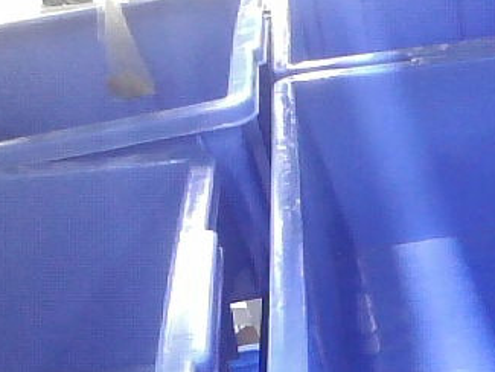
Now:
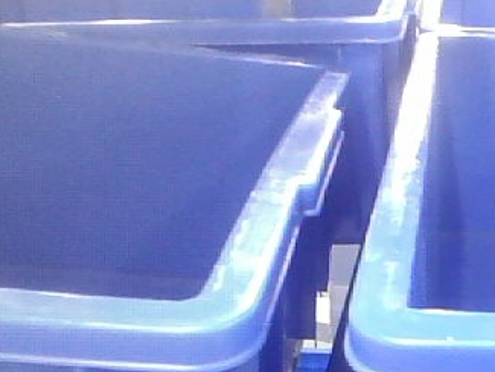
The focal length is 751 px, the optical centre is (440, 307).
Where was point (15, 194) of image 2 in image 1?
out of view
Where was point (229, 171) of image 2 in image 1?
[117, 271]
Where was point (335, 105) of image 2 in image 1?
[207, 224]
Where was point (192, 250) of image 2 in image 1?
[99, 347]
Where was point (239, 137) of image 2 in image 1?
[119, 239]
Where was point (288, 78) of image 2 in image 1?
[154, 178]
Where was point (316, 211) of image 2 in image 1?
out of view
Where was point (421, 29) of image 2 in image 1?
[274, 76]
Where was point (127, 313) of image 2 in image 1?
out of view
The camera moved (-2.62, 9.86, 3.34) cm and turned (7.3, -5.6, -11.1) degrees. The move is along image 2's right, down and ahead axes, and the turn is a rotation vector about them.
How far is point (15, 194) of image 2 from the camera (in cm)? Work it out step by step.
Same point in image 1: out of view, so can't triangulate
Depth by eye: about 52.6 cm
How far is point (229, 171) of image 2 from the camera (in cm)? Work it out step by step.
Same point in image 1: (117, 271)
Lens distortion: small
With the camera's turn undone = (117, 271) rotated by (-7.3, 5.6, 11.1) degrees = (204, 314)
Disparity in y = 314 - 171 = 143 px
Pixels from centre = 314 - 307 = 7 px
Depth = (focal length * move down - pixels from centre * move ahead) / disparity = (751 * 9.86 - 7 * 3.34) / 143 = (7404.86 - 23.38) / 143 = 7381.48 / 143 = 51.6 cm
